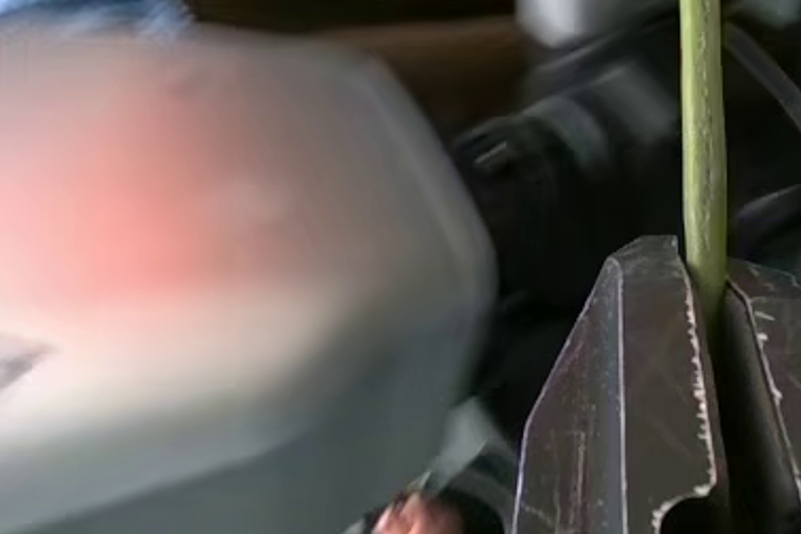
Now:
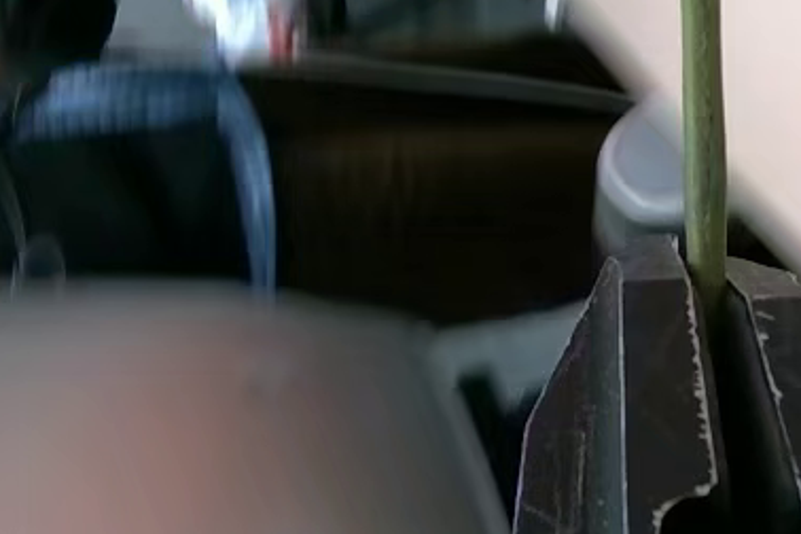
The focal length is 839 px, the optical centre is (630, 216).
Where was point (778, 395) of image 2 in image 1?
on the gripper
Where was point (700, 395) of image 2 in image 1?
on the gripper
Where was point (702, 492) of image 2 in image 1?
on the gripper
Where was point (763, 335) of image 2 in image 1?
on the gripper
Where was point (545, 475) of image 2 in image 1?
on the gripper
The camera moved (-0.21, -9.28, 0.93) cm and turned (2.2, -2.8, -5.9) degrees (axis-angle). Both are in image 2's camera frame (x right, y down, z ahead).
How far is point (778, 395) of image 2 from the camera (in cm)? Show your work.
Match in image 1: it moves with the camera, so can't triangulate
Depth by eye ≈ 6.3 cm
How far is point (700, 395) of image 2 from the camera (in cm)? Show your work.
Match in image 1: it moves with the camera, so can't triangulate
Depth by eye ≈ 6.3 cm
